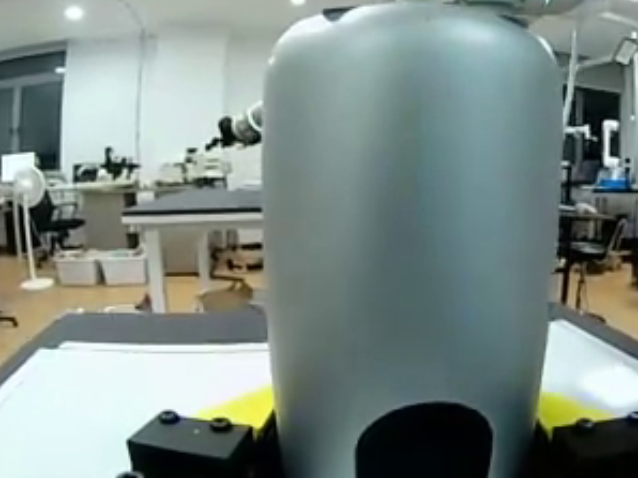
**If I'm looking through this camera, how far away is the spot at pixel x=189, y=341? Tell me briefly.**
Estimated at 45.8 centimeters.

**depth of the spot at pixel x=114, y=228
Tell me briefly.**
I'd estimate 370.0 centimeters.

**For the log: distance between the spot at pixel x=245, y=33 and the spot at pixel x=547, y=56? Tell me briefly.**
I get 532.6 centimeters.

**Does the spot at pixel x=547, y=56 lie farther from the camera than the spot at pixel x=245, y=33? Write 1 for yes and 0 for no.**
0

